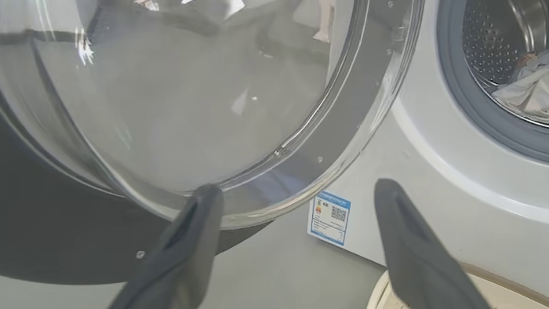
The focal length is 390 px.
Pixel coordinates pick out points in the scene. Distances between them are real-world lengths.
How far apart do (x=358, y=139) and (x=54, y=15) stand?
8.44 inches

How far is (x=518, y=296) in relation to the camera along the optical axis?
45.4 cm

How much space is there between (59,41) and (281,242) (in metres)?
0.550

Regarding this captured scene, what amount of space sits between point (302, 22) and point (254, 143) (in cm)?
10.9

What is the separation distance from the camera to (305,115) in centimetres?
34.9

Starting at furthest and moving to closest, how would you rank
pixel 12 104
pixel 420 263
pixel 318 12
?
pixel 318 12, pixel 12 104, pixel 420 263

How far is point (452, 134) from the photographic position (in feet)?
1.505

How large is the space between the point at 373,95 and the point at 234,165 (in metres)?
0.128

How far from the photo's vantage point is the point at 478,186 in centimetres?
47.2

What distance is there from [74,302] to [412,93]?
0.541 metres

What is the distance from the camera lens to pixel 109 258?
0.979 feet

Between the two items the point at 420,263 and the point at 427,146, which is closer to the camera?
the point at 420,263

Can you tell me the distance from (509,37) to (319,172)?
47.5cm

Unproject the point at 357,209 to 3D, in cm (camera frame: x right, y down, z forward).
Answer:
(12.6, 8.3, 58.3)

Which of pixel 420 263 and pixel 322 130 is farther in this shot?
pixel 322 130

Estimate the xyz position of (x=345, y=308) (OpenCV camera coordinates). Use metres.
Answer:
(0.105, 0.228, 0.579)

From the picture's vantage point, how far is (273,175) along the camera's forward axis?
0.327 m

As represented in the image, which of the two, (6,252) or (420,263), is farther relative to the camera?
(6,252)

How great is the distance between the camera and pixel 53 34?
0.598ft

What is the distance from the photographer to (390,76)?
293mm

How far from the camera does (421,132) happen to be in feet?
1.560

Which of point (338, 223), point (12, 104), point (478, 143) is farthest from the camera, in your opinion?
point (338, 223)

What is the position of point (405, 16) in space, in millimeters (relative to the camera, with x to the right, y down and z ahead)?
(98, -102, 273)
